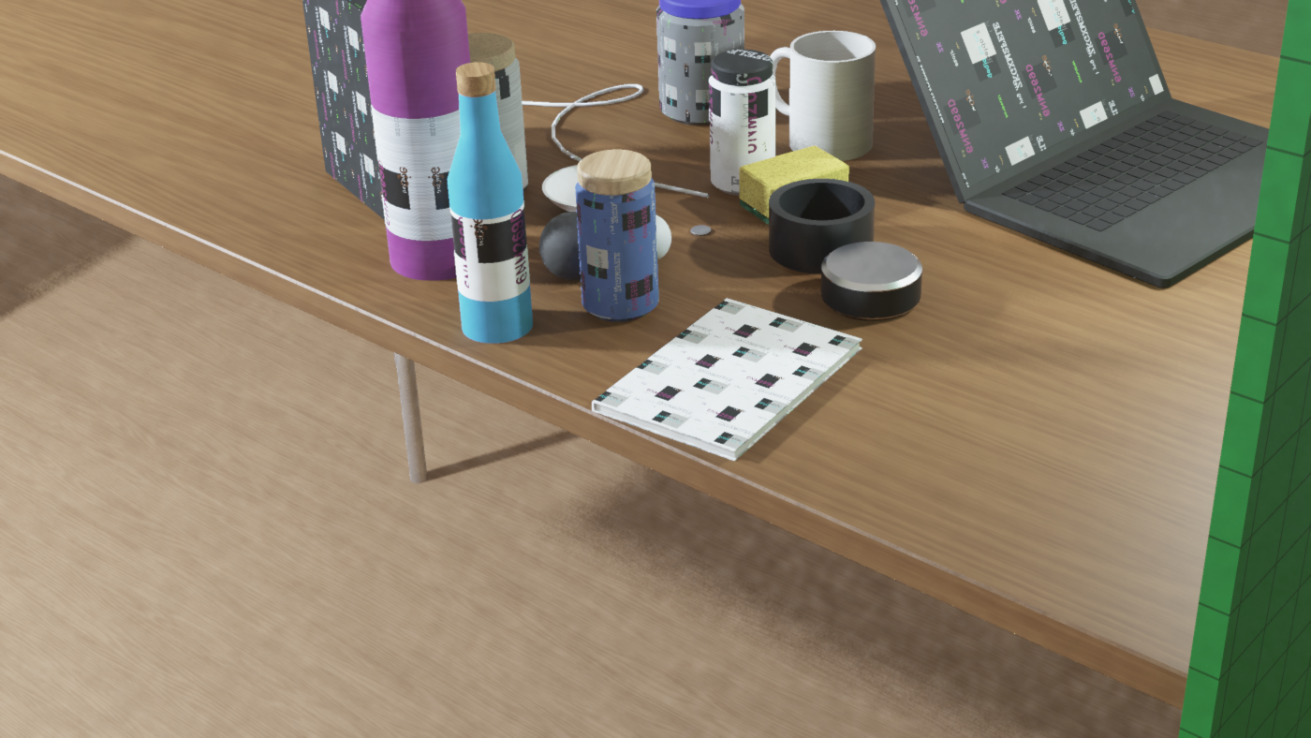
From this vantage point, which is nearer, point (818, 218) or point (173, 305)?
point (818, 218)

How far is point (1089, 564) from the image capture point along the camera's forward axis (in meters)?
1.274

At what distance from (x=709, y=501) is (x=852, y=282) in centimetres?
143.5

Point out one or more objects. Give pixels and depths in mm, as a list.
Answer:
- book (728, 377): 1479 mm

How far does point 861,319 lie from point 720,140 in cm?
27.7

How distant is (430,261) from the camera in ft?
5.392

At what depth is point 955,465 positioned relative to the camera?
4.527 feet

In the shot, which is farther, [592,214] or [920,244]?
[920,244]

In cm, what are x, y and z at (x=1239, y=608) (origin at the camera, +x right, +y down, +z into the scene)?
(35.3, 14.5, 113.0)

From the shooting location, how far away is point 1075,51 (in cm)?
184.1

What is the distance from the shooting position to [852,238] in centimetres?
162.9

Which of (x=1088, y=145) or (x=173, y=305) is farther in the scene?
(x=173, y=305)

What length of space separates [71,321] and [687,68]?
200.6 cm

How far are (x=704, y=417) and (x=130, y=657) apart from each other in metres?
1.521

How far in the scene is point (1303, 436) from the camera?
1.118m

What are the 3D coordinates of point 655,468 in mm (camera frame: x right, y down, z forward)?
(0, 77, 1435)

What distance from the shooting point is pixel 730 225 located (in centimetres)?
172.7

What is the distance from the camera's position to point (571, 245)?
1.606 metres
